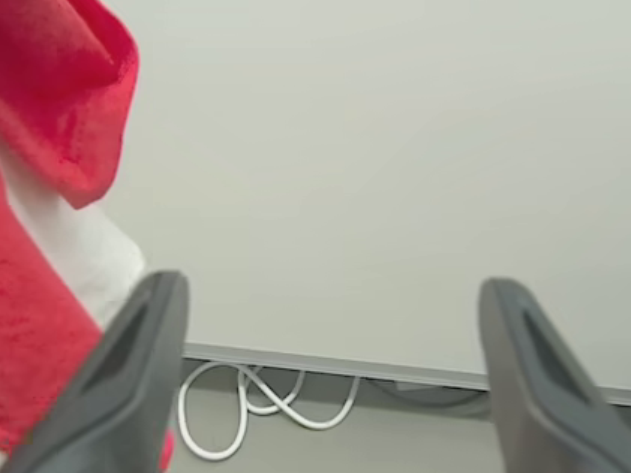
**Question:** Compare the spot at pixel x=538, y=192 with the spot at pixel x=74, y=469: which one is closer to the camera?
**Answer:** the spot at pixel x=74, y=469

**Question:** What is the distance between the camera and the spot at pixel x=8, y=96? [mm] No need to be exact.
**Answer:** 174 mm

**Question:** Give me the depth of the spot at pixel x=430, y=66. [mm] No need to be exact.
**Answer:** 616 mm

